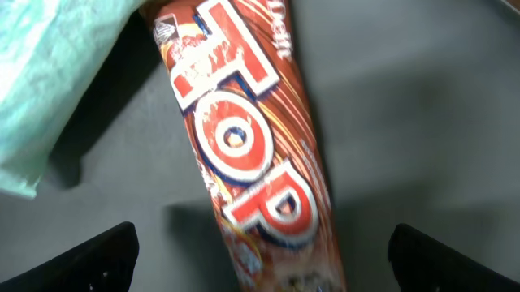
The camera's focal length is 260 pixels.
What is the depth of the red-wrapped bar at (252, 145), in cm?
8.7
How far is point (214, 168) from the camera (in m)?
0.09
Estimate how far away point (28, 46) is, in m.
0.07
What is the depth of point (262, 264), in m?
0.09
